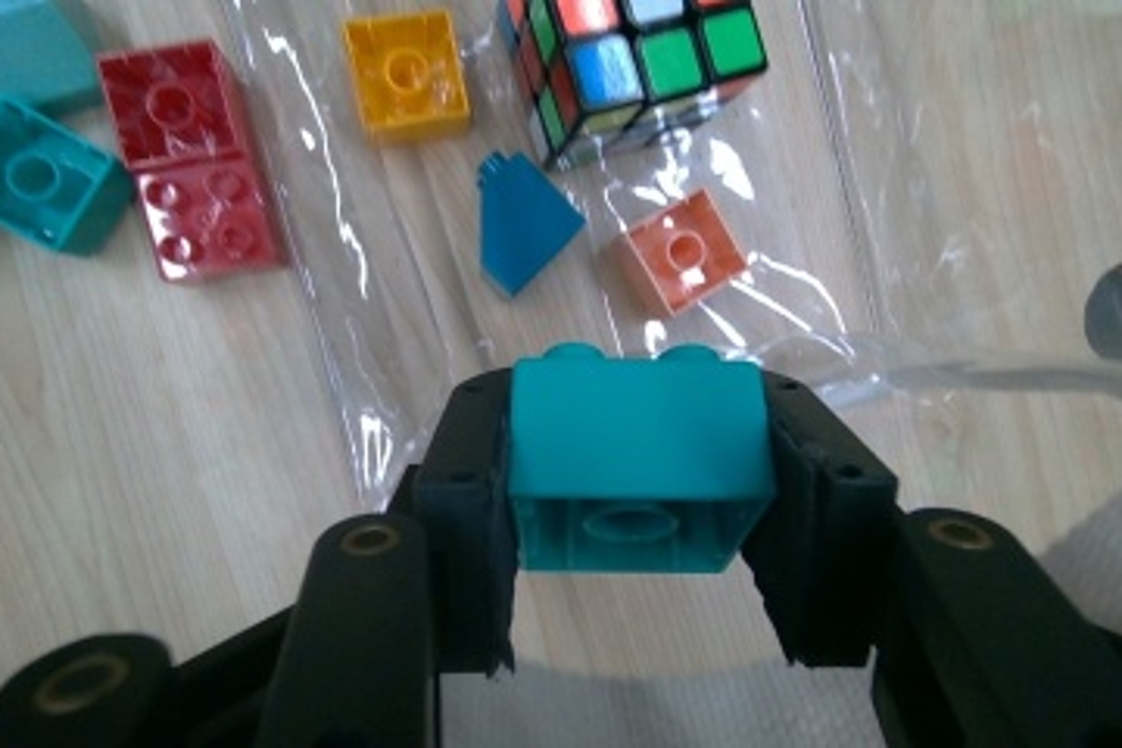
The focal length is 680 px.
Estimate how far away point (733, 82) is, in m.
0.18
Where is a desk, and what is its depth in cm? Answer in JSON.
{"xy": [95, 456], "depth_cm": 21.0}
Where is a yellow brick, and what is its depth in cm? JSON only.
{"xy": [406, 73], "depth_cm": 20.3}
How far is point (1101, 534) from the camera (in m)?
0.09
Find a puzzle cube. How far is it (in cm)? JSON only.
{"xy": [631, 57], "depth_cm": 17.5}
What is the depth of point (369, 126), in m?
0.20
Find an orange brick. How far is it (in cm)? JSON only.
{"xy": [677, 247], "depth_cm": 21.8}
